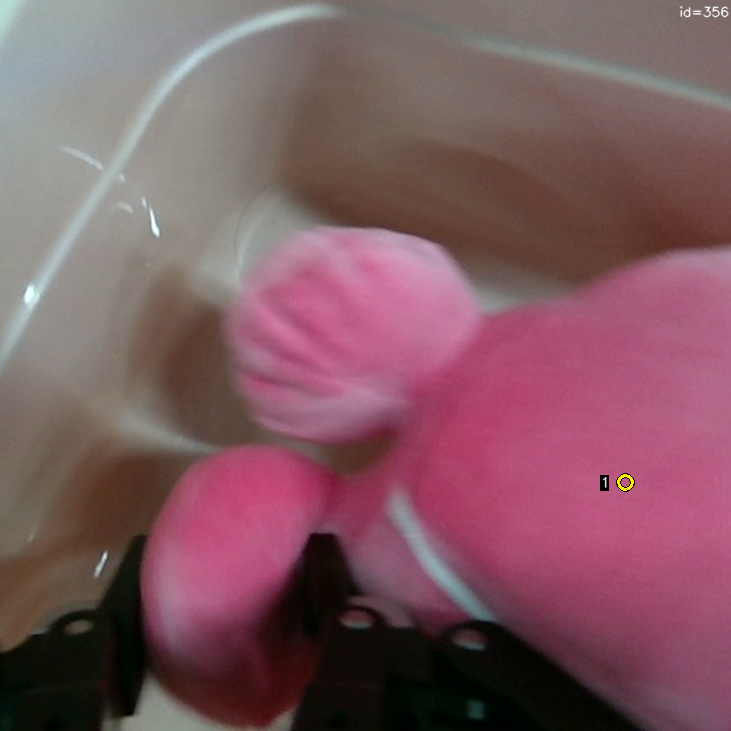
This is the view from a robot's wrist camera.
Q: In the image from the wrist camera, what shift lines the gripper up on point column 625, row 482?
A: Right 72 millimeters, up 39 millimeters.
